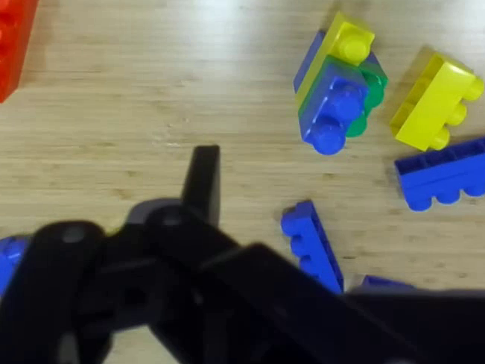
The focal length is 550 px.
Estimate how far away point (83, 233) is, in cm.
10.6
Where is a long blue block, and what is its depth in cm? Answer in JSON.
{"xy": [454, 169], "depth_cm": 57.8}
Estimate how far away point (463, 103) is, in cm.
58.6
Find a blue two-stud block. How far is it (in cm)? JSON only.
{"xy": [1, 255], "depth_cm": 62.7}
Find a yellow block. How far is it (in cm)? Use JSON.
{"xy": [448, 83], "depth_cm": 54.0}
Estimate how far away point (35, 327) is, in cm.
8.3
